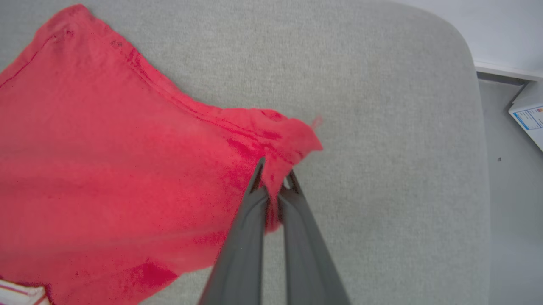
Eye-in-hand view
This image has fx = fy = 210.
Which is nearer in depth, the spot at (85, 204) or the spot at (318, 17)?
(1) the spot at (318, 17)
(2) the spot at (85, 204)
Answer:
(2)
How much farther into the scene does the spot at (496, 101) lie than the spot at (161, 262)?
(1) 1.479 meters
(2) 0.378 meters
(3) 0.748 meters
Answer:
(2)
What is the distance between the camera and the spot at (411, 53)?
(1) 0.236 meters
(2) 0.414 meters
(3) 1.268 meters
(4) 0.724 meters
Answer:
(1)
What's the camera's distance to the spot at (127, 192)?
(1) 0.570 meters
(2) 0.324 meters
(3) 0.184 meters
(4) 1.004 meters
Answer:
(3)
